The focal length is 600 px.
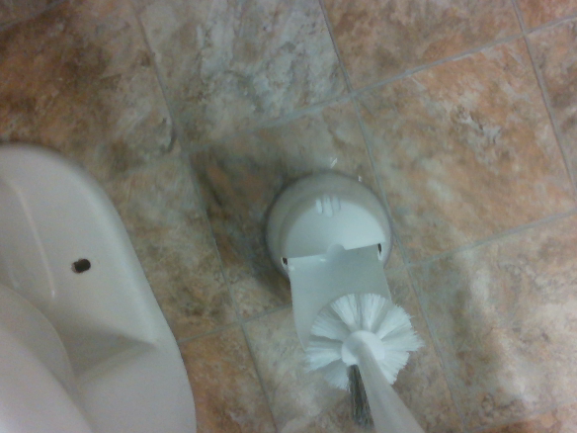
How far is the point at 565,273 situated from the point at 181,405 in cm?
43.2

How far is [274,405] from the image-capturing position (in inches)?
26.44

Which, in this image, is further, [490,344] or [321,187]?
[490,344]

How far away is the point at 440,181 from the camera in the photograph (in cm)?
64.4

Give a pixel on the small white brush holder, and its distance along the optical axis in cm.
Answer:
[328, 223], 48.9 cm

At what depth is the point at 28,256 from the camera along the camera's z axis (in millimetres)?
651

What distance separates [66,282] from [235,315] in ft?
0.605

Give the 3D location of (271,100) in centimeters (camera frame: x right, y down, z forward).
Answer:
(-1.9, -12.6, 64.8)

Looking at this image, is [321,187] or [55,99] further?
[55,99]

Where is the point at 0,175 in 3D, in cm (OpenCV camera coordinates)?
(-30.8, -4.4, 64.7)

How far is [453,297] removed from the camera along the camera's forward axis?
652mm

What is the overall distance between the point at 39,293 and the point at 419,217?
41.7 cm

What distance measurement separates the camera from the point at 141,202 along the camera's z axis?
662 millimetres

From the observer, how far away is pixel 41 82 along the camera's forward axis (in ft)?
2.158

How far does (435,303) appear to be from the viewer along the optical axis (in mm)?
654

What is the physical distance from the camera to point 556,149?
639 mm

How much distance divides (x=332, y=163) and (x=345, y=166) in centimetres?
1.4
